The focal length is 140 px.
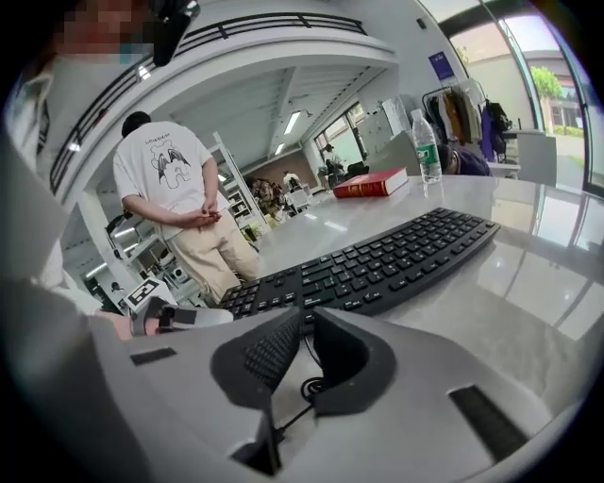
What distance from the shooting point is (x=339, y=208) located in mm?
493

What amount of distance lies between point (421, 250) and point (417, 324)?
9.3 cm

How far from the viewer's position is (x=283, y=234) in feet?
1.678

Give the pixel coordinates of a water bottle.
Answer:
(427,146)

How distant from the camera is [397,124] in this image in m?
1.752

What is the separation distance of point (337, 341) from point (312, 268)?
0.142m

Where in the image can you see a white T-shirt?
(170, 170)

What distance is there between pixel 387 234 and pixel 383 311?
133 mm

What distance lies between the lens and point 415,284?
0.117m

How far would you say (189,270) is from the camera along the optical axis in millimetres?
549

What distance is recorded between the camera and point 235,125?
2218 mm

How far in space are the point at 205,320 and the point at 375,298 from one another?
0.629ft

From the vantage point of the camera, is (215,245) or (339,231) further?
(215,245)

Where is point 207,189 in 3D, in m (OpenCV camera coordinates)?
(-0.466, -0.243, 0.580)

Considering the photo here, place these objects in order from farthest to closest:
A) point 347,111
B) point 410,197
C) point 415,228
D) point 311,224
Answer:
point 347,111 > point 311,224 > point 410,197 > point 415,228

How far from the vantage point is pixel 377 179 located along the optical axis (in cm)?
42.3

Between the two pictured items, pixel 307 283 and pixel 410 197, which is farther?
pixel 410 197

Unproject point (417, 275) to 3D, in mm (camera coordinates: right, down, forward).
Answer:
(115, 37, 122)

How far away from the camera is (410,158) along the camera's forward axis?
1.754 meters

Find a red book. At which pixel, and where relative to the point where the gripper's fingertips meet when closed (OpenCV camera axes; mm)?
(370, 184), offset (226, -241, 331)
